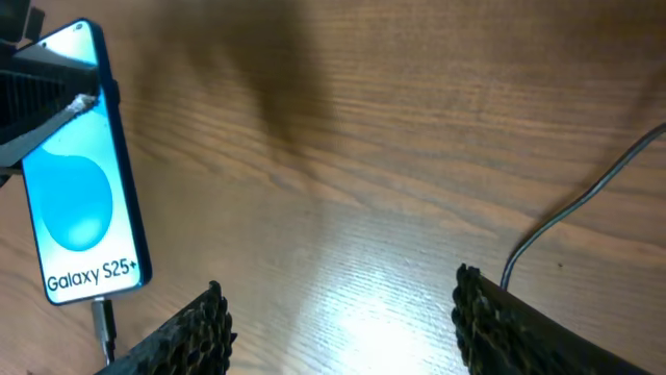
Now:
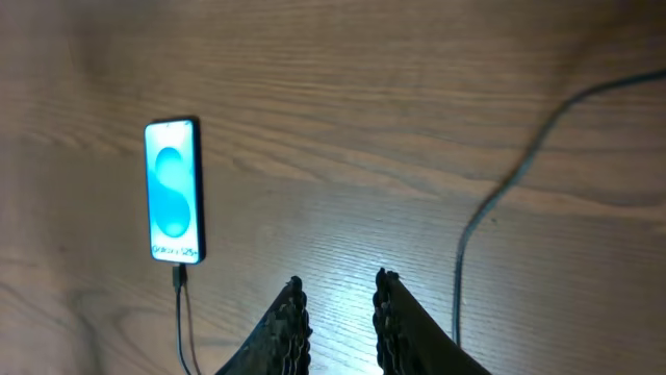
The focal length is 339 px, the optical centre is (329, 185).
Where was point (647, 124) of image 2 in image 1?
out of view
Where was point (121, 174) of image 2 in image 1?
[150, 182]
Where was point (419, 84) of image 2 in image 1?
[480, 110]
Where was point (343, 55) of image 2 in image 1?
[396, 73]
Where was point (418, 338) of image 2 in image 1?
on the gripper
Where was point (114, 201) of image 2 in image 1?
[142, 209]
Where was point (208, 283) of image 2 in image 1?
[235, 302]
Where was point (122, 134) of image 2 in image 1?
[154, 141]
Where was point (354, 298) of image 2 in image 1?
[392, 333]
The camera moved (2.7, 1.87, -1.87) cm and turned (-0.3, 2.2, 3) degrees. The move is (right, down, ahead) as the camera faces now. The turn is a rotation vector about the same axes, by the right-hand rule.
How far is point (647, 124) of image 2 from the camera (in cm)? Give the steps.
In image 1: out of view, so can't triangulate
Depth by eye ~ 22.7 cm
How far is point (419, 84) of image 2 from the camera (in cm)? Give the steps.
In image 1: (480, 110)
Lens distortion: small
Without the rotation = (480, 110) rotated by (0.3, -2.2, -3) degrees = (461, 102)
Shift in x = 461 - 419 = 42 px
Pixels from centre = 461 - 329 = 132 px
Depth = (focal length * move right - pixels from centre * move ahead) / shift = (339 * 2.7 - 132 * (-1.87)) / 42 = (915.3 - (-246.84)) / 42 = 1162.14 / 42 = 27.7 cm
